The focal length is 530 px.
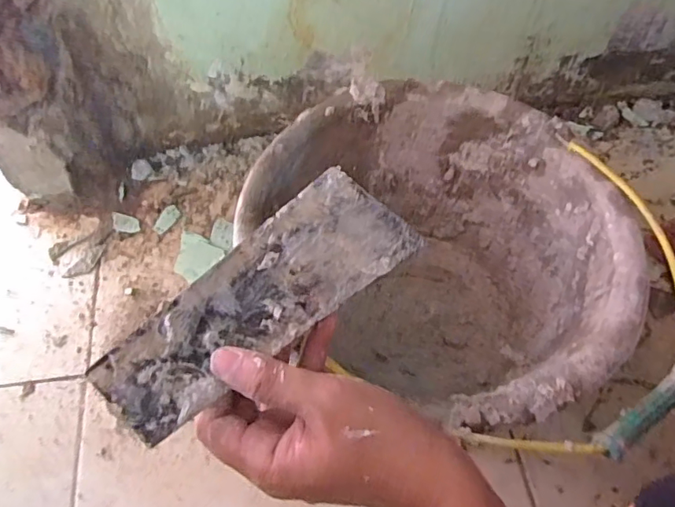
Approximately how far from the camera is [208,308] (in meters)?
0.298

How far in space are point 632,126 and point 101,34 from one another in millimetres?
649

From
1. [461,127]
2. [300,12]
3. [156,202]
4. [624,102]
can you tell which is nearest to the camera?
[461,127]

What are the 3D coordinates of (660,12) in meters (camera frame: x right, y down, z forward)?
(0.369, -0.275, 0.614)

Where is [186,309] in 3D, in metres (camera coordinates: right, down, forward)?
(-0.083, 0.031, 0.294)

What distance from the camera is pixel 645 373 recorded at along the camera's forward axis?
546 mm

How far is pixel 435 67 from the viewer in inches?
24.76

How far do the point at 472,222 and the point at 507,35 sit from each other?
236mm

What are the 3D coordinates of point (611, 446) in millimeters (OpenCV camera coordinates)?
(152, 107, 299)

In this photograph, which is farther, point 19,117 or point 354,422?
point 19,117

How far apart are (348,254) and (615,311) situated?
17.9cm

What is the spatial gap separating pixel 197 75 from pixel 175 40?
0.165 feet

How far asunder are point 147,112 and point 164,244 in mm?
152

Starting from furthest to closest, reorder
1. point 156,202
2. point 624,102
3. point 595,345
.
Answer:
1. point 624,102
2. point 156,202
3. point 595,345

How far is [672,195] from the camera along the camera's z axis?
0.650 m

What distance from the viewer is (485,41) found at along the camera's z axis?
61.2 cm

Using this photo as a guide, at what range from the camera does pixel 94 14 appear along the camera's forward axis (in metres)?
0.513

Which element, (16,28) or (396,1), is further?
(396,1)

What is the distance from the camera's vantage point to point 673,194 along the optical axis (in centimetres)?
65.0

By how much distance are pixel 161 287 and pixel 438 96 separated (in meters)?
0.348

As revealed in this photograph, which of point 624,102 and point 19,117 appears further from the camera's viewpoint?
point 624,102

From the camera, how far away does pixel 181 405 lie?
0.264m

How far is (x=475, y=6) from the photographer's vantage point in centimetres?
57.2
